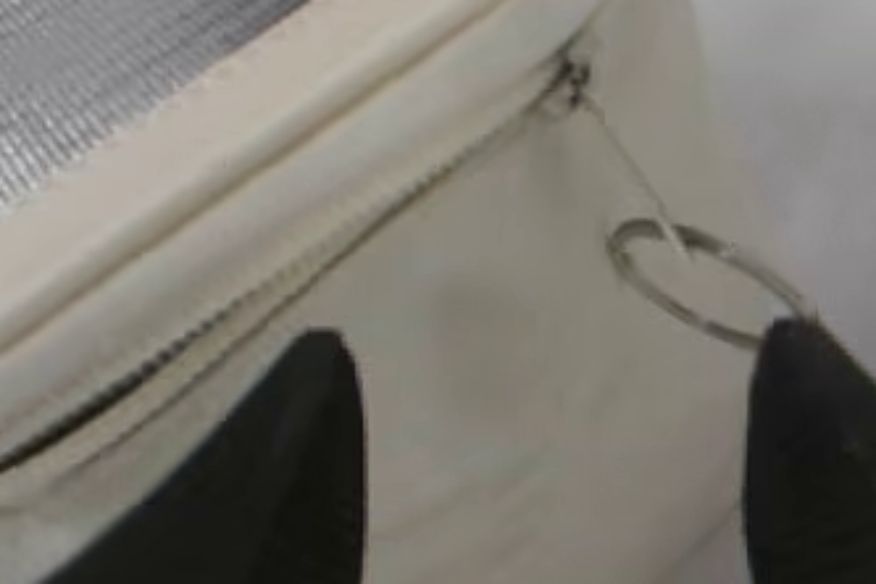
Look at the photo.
What's the distance between the gripper's fingertips and the bag at column 180, row 130? (Unit: inches) Digits only.
=> 2.0
